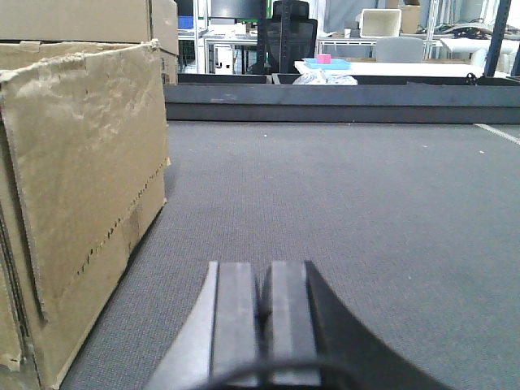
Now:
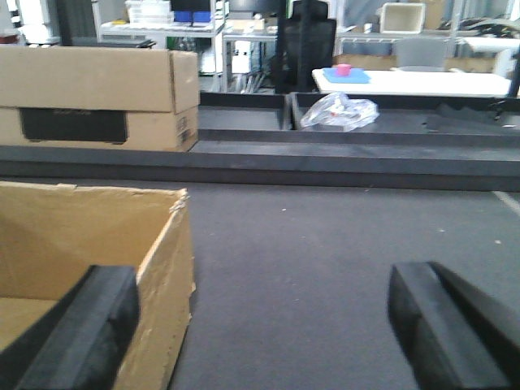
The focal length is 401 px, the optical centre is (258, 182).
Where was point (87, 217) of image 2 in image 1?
hidden
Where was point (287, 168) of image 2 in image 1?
[268, 102]
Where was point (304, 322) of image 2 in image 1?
[286, 203]
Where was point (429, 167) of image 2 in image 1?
[410, 99]
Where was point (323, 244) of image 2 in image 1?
[306, 156]
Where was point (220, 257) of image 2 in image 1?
[199, 165]
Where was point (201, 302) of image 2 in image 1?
[178, 192]
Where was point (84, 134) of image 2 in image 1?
hidden
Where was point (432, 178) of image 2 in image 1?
[414, 111]
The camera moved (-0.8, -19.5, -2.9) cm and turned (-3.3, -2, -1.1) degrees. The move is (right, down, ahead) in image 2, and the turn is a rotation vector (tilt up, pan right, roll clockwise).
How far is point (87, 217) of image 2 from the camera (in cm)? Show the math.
Same point in image 1: hidden, so can't triangulate
Depth: about 50.0 cm
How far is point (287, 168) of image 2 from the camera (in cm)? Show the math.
Same point in image 1: (268, 102)
Lens distortion: small
Without the rotation = (268, 102) rotated by (3.3, 2, 1.1) degrees = (284, 78)
Disparity in y = 78 - 168 = -90 px
Pixels from centre = 78 - 182 = -104 px
Depth = (focal length * move down - pixels from centre * move ahead) / disparity = (401 * (-19.5) - (-104) * (-2.9)) / (-90) = (-7819.5 - 301.6) / (-90) = -8121.1 / (-90) = 90.2 cm
